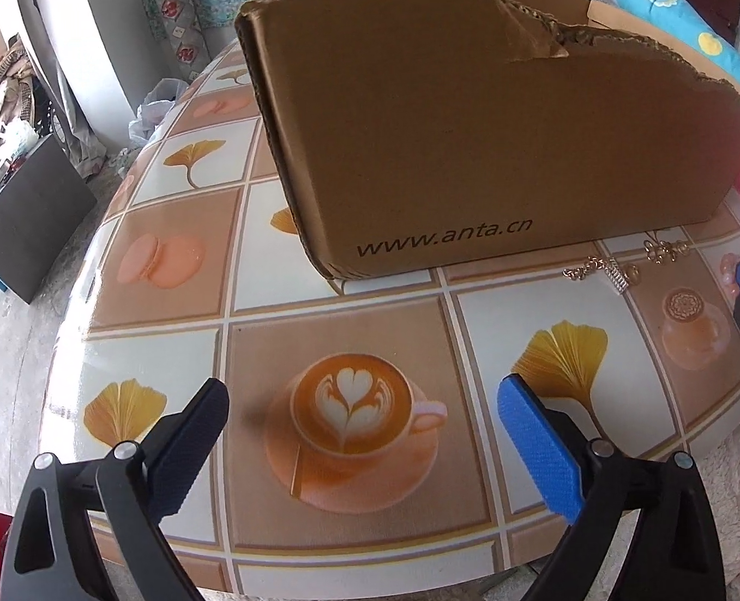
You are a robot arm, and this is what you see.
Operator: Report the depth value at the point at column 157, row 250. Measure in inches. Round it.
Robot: About 7 in
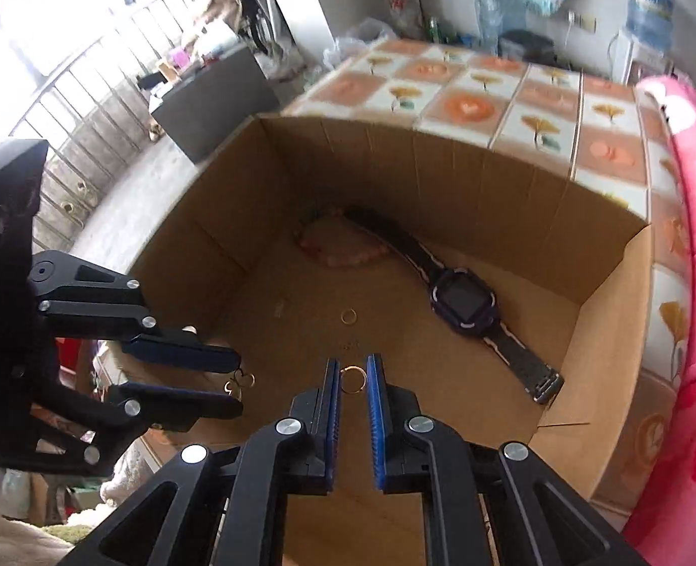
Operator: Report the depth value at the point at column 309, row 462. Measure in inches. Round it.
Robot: About 2 in
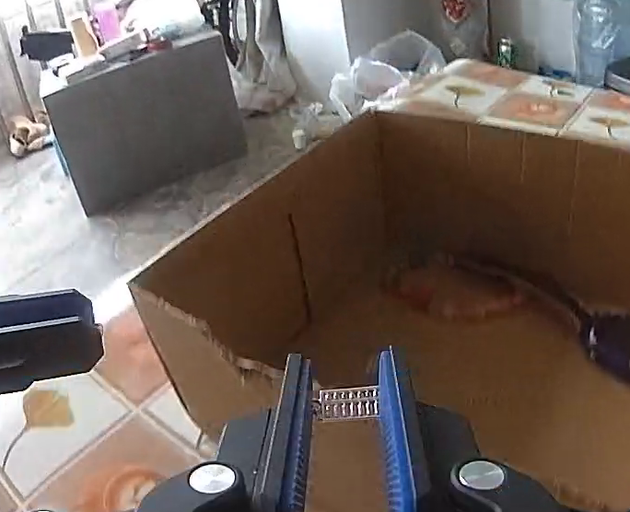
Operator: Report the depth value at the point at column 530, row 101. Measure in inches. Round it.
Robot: About 26 in
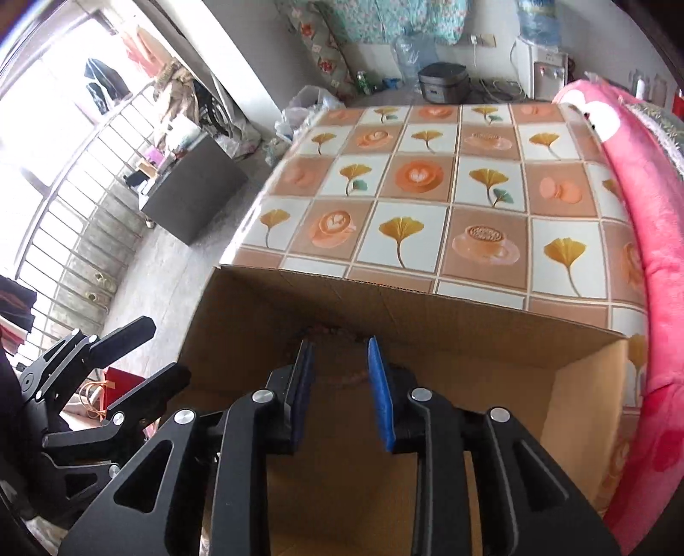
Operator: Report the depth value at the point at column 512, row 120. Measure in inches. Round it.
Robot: About 12 in
